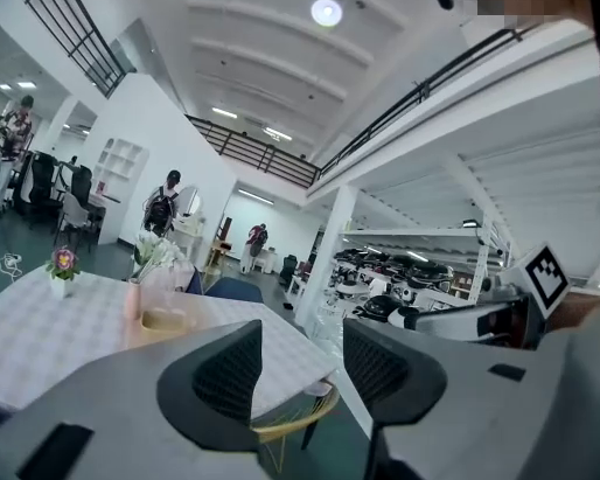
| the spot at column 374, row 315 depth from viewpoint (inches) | 55.7 |
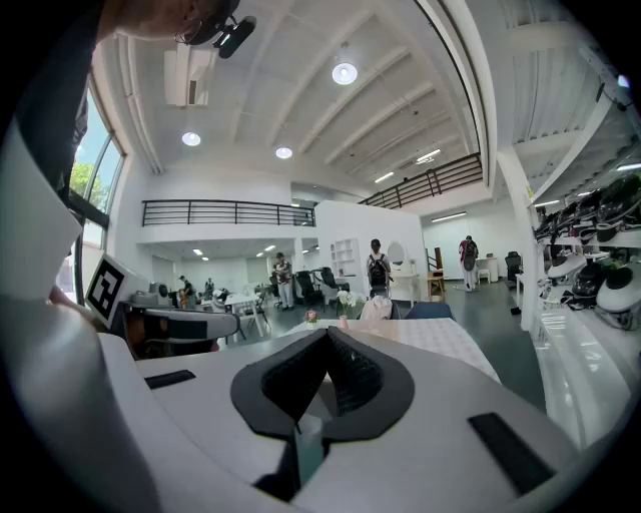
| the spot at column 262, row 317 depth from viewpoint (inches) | 127.7 |
